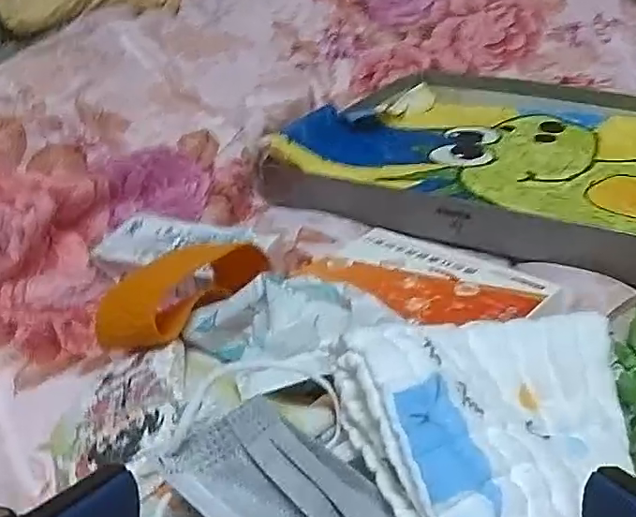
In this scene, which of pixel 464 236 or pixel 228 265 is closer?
pixel 228 265

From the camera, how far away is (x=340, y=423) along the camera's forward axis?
9.40 inches

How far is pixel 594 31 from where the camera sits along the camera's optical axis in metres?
0.740

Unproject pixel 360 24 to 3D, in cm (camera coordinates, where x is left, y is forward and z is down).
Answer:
(-4.9, 81.7, -28.6)

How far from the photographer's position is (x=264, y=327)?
0.298m

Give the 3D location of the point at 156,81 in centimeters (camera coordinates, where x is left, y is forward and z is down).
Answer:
(17.0, 70.2, -18.7)

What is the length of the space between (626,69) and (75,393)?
2.073 ft

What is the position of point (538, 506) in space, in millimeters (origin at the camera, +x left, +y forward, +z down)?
(-69, 200, 77)

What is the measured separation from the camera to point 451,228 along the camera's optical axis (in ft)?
1.464

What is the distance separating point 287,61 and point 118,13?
0.872 ft

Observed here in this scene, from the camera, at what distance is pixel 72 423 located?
30.2 centimetres

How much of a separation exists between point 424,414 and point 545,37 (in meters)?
0.666

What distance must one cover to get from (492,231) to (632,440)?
18.5 centimetres

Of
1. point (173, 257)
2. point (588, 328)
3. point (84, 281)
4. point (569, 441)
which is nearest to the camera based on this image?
point (569, 441)

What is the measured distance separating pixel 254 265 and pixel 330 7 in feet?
1.888

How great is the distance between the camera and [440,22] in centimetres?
79.6

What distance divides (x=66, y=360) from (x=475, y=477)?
0.234 metres

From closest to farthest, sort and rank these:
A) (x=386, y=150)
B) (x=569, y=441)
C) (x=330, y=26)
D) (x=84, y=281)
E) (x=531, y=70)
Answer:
(x=569, y=441), (x=84, y=281), (x=386, y=150), (x=531, y=70), (x=330, y=26)

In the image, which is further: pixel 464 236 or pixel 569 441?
pixel 464 236

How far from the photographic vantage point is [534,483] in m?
0.206

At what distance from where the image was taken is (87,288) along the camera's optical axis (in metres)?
0.410

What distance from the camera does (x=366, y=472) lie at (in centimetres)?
22.1

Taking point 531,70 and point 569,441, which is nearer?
point 569,441
